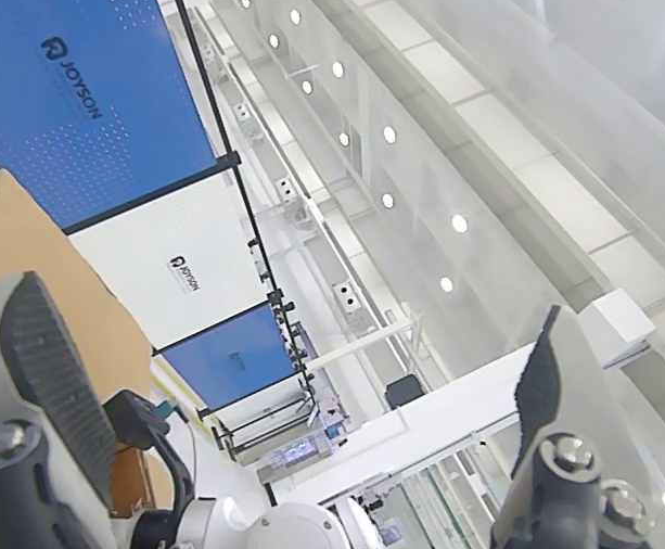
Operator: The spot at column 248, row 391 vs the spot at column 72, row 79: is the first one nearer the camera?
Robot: No
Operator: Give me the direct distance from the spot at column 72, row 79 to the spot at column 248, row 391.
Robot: Just about 3.46 metres.
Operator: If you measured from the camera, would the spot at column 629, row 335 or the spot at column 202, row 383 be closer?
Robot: The spot at column 202, row 383 is nearer the lens.
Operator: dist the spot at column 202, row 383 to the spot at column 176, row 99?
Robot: About 2.81 metres.
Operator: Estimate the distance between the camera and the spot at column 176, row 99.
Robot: Roughly 2.35 metres from the viewpoint.
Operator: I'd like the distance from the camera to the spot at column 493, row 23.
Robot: 8.65 metres from the camera.
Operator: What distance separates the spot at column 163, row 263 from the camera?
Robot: Close to 3.13 metres.
